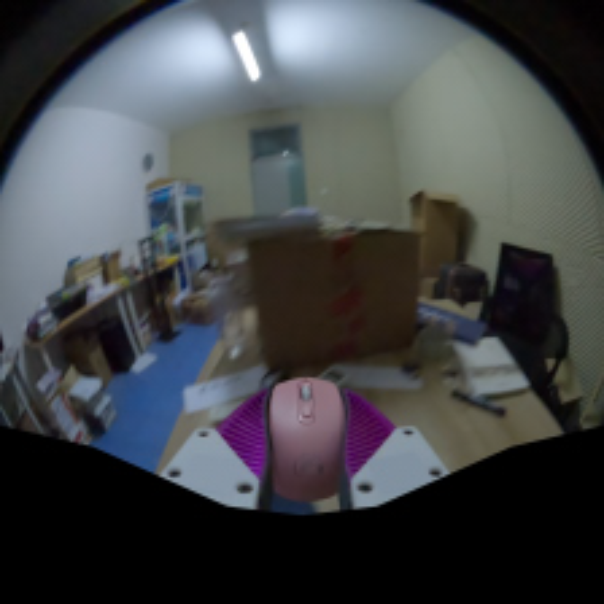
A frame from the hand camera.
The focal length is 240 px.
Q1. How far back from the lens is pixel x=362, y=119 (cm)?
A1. Roughly 293.6 centimetres

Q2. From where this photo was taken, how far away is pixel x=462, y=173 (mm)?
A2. Roughly 1640 millimetres

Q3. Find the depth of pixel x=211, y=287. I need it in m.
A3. Roughly 0.580 metres

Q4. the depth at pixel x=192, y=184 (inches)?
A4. Roughly 119.0 inches

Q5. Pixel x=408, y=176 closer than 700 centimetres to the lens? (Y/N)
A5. Y

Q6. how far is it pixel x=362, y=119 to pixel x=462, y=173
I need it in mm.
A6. Roughly 2255 millimetres

